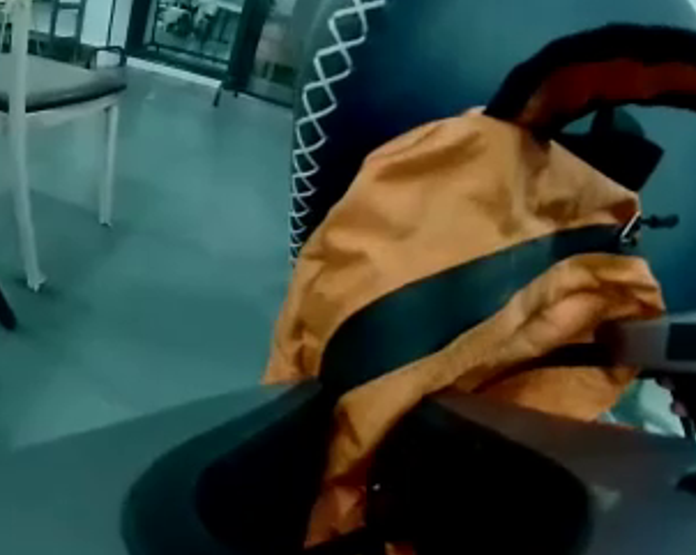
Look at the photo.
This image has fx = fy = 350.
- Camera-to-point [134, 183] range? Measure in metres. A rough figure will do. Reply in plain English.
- Measured from the camera, point [134, 183] is 1.1 m away.
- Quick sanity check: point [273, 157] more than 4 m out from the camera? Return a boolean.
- False
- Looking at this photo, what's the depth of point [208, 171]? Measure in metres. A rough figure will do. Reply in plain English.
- Point [208, 171] lies at roughly 1.3 m from the camera.
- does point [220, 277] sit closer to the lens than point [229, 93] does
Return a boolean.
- True
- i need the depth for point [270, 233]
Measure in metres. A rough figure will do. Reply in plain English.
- Point [270, 233] lies at roughly 1.2 m from the camera.
